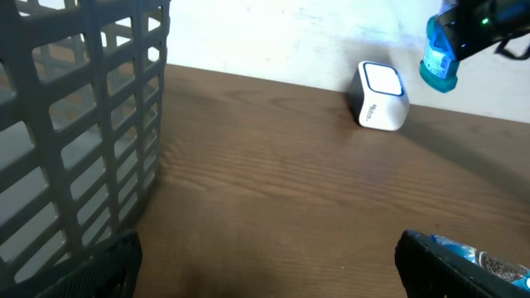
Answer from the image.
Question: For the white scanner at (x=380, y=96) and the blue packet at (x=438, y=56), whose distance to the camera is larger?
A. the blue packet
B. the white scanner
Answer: B. the white scanner

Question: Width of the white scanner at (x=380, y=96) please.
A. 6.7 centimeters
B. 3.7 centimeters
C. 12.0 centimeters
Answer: C. 12.0 centimeters

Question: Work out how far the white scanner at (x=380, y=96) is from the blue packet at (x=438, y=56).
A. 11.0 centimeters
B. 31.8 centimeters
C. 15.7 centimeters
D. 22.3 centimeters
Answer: A. 11.0 centimeters

